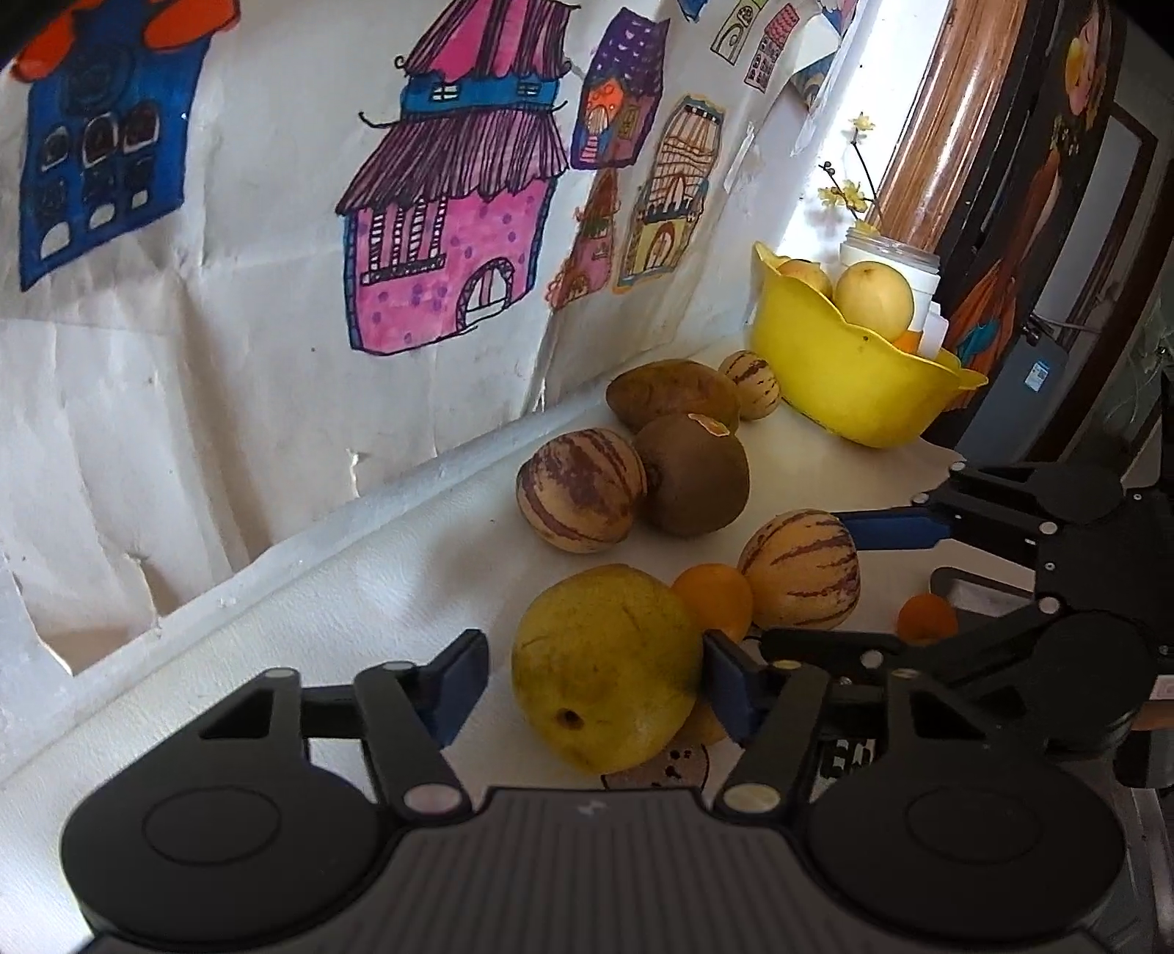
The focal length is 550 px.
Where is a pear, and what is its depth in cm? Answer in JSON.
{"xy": [606, 665], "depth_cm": 12.2}
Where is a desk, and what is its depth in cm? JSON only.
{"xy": [441, 558], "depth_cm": 19.4}
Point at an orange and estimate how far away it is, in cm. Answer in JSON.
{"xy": [714, 599], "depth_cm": 18.8}
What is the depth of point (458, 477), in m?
0.220
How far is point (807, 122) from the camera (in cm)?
33.8
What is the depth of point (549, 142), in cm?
14.1
